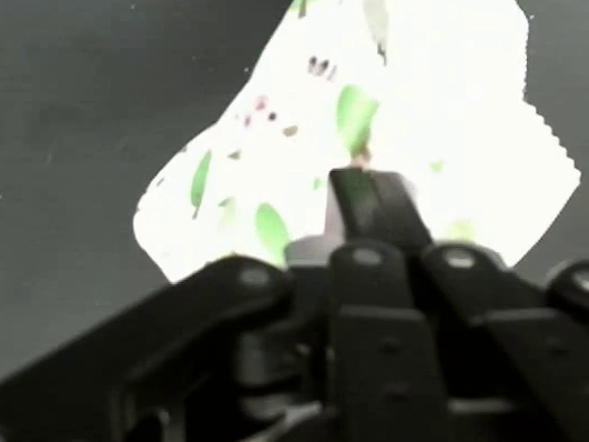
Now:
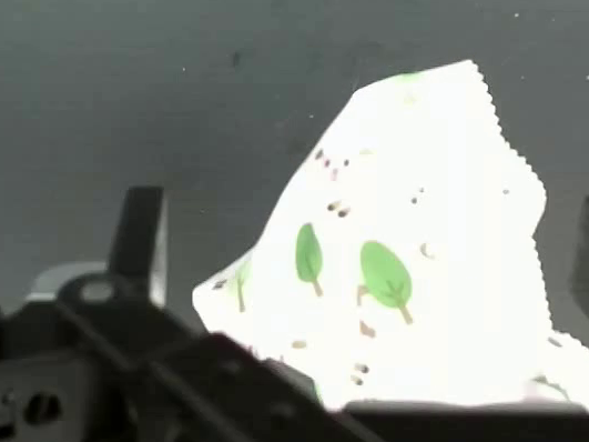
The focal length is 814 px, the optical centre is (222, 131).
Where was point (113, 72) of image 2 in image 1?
out of view
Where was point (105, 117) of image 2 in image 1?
out of view
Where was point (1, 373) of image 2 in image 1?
on the gripper
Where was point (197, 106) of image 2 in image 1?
out of view
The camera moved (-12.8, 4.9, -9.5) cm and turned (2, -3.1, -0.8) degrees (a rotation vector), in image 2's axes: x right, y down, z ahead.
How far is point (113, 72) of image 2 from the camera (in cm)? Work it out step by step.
Same point in image 1: out of view, so can't triangulate
Depth by eye ≈ 44.3 cm
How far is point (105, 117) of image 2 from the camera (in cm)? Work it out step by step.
Same point in image 1: out of view, so can't triangulate
Depth by eye ≈ 45.3 cm
